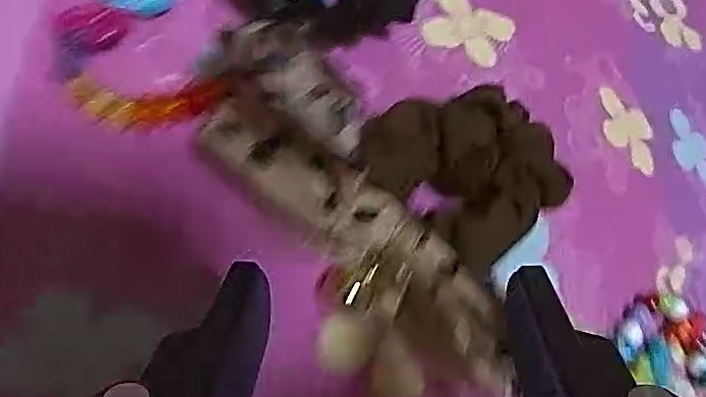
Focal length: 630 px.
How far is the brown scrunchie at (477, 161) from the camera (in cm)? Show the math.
True size: about 5.8 cm
Edge pixels: (398, 101), (535, 222)
Size in pixels = sqrt((535 - 398)^2 + (222 - 101)^2) = 183 px
Depth = focal length * true size / size in pixels = 630 * 5.8 / 183 = 20.0 cm
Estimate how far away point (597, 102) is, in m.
0.264
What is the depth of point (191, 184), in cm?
16.0
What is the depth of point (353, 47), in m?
0.207
